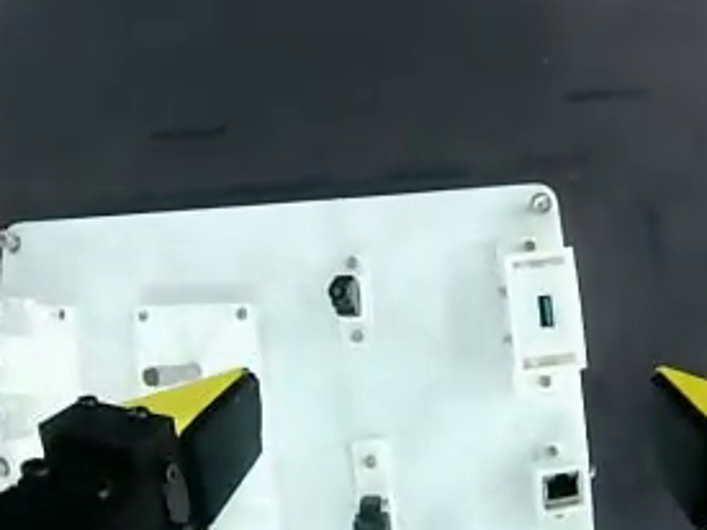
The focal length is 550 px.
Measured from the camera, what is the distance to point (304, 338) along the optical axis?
237 millimetres

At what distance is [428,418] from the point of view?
22.7cm

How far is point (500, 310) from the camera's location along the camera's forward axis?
229 millimetres

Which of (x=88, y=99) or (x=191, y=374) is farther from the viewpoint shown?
(x=88, y=99)

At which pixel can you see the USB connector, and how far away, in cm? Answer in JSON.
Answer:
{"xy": [345, 294], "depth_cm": 23.2}

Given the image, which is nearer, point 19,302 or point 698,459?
point 698,459

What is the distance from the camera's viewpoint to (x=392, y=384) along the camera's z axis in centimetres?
23.0

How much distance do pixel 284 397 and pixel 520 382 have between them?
0.102 metres

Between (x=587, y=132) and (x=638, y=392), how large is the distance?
0.129 metres

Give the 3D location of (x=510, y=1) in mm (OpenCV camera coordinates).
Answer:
(79, -140, 256)

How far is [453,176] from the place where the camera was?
0.809 feet

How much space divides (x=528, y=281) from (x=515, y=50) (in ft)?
0.406

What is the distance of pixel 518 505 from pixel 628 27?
0.826ft

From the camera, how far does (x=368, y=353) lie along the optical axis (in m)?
0.233

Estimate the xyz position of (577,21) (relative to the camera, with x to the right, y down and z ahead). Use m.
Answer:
(0.116, -0.129, 0.250)

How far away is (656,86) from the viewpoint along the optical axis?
0.241 m

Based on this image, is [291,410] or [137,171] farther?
[137,171]

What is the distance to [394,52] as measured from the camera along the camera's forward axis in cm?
25.9
